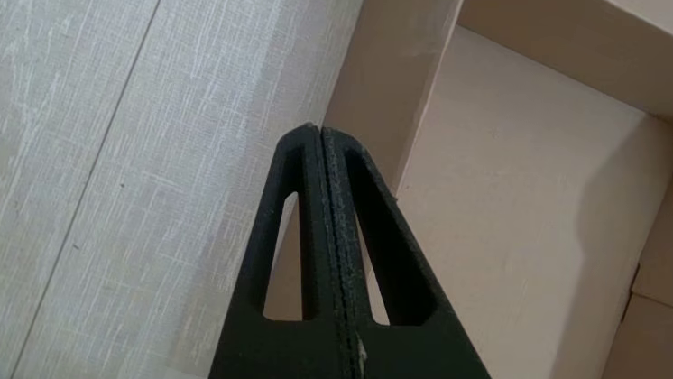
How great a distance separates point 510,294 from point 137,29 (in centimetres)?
34.2

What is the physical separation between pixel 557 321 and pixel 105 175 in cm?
37.6

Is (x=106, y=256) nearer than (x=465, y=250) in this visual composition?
Yes

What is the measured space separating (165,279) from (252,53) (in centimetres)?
16.0

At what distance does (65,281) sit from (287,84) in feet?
0.634

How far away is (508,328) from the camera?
485 mm

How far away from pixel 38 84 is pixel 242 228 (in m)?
0.159

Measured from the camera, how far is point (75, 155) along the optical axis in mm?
346

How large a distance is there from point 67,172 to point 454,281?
0.288m

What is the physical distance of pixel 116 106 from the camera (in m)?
0.351

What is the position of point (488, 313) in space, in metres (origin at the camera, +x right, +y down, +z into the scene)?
(0.116, 0.096, 0.474)

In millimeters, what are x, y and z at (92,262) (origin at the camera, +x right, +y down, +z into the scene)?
(-156, 46, 359)

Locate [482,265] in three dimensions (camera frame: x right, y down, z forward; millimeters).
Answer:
(109, 58, 465)

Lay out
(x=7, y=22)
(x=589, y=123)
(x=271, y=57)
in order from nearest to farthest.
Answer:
1. (x=7, y=22)
2. (x=271, y=57)
3. (x=589, y=123)

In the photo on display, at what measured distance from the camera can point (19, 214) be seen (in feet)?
1.108

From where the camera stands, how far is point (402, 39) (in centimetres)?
33.7

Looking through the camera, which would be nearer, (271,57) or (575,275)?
(271,57)

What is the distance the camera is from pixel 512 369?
1.616 ft

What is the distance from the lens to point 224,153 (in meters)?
0.382

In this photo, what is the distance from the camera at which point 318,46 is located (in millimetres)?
397

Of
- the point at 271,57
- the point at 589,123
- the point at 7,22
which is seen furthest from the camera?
the point at 589,123

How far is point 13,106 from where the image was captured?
0.327 m

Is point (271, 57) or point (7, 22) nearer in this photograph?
point (7, 22)
